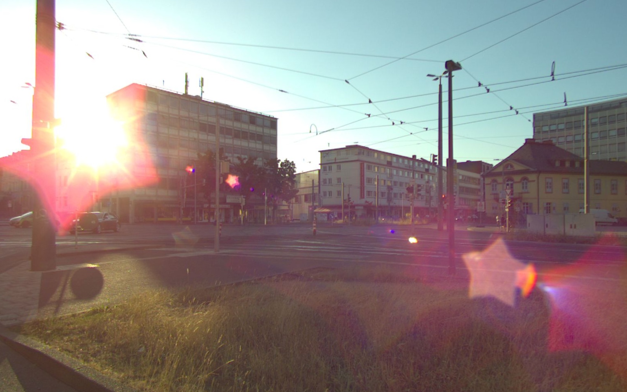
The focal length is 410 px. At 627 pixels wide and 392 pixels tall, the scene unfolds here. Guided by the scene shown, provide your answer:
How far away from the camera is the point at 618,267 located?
10617 millimetres

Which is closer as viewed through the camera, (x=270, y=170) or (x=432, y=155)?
(x=432, y=155)

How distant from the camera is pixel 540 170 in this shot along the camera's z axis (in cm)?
7136

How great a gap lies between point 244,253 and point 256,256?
94cm

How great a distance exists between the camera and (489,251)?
14906mm

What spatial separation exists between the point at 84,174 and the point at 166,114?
25.7 metres

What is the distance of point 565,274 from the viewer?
9246mm

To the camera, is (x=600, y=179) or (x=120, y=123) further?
(x=600, y=179)

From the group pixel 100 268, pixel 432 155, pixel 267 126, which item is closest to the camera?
pixel 100 268

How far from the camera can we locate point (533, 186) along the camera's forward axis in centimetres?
7173

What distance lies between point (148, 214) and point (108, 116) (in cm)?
1623

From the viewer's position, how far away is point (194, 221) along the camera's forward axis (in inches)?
2535

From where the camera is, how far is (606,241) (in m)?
19.6

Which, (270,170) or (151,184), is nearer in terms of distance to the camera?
(151,184)

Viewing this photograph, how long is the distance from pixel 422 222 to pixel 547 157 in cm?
3142

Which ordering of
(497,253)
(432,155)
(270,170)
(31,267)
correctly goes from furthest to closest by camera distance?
(270,170), (432,155), (497,253), (31,267)

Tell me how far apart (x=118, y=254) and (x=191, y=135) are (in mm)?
53858

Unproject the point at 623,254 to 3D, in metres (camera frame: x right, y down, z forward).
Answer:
(10.46, 1.91, 14.41)

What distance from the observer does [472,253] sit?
14.5 meters

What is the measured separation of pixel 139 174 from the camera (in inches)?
2247

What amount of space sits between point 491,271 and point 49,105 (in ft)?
36.0

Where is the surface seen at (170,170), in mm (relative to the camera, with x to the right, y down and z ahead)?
(-21959, -3751, 60943)

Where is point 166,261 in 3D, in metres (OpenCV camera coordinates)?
(-4.08, 1.76, 11.05)
